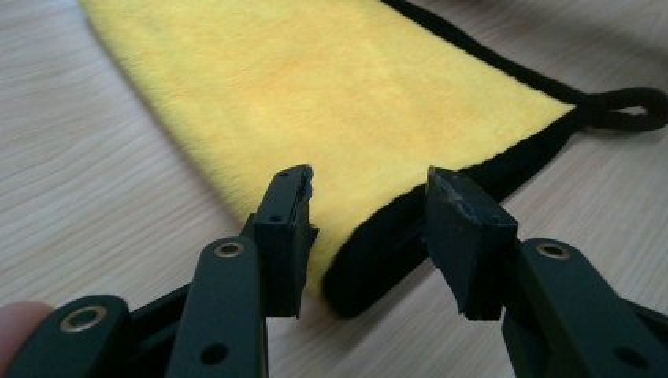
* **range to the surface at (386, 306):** 12.6 cm
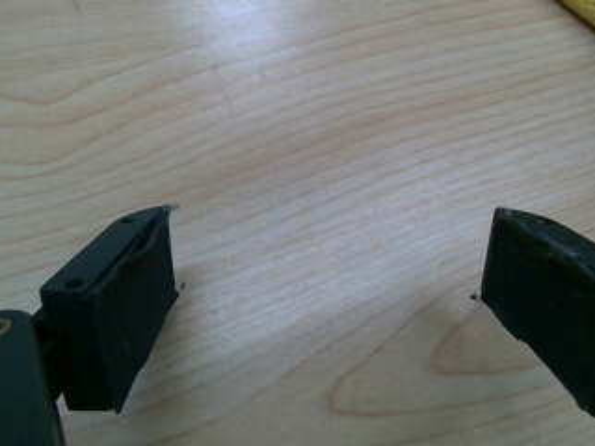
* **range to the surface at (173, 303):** 10.4 cm
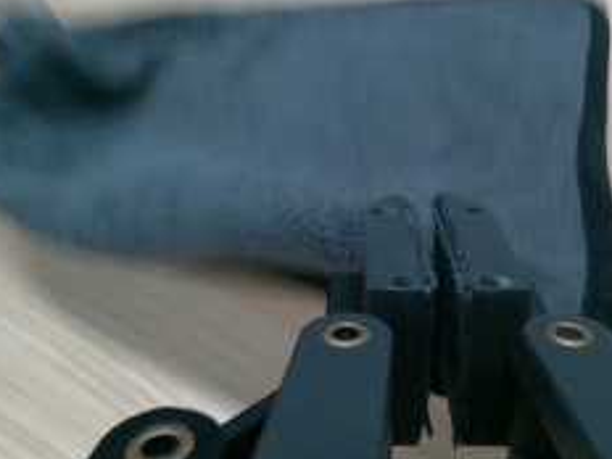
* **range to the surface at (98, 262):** 24.8 cm
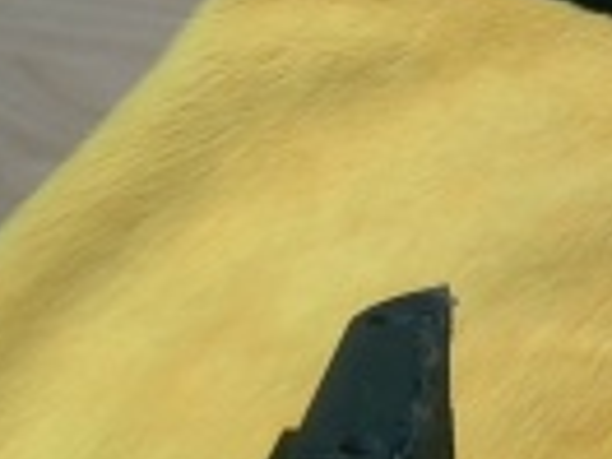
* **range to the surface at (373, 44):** 28.5 cm
